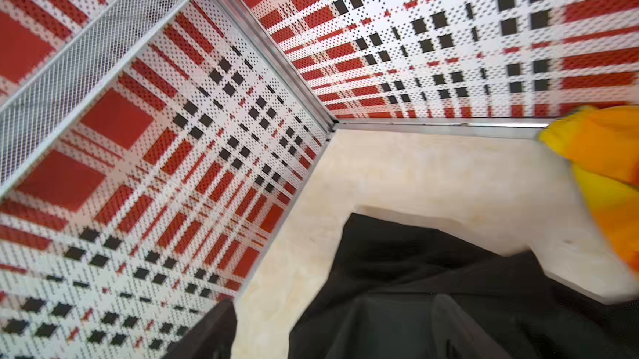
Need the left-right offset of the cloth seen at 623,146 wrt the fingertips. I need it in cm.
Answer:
31.4 cm right
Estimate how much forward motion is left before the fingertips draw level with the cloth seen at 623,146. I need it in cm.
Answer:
18.6 cm
